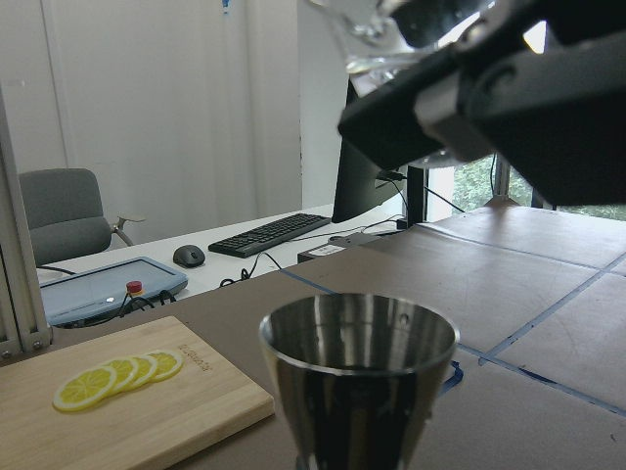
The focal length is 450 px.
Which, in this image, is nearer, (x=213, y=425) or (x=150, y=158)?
(x=213, y=425)

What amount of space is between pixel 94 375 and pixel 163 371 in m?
0.066

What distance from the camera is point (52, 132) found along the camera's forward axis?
221.3 cm

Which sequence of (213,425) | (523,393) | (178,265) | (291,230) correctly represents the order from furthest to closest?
(291,230) → (178,265) → (523,393) → (213,425)

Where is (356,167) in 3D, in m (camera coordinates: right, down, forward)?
(0.094, -0.152, 0.994)

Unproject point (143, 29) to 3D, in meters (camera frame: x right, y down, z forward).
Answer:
(-0.903, -1.101, 2.408)

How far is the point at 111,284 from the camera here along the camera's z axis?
965 millimetres

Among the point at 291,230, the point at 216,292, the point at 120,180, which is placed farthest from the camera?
the point at 120,180

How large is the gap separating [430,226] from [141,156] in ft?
6.449

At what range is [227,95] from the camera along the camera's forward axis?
103.04 inches

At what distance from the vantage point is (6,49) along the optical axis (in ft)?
6.630

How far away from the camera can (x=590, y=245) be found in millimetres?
921

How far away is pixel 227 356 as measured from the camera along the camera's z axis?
0.535m

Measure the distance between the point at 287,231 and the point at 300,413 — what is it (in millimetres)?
1234

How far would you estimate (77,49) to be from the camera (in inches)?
87.29

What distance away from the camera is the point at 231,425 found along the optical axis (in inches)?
15.83

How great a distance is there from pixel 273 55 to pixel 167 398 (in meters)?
2.209

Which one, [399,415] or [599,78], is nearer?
[599,78]

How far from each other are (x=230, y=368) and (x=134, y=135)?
2.309 m

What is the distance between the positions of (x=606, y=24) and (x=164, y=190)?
108.27 inches

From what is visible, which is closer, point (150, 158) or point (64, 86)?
point (64, 86)

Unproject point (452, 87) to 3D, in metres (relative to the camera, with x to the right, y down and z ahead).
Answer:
(0.034, -0.037, 0.113)

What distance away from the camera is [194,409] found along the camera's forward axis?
414 mm
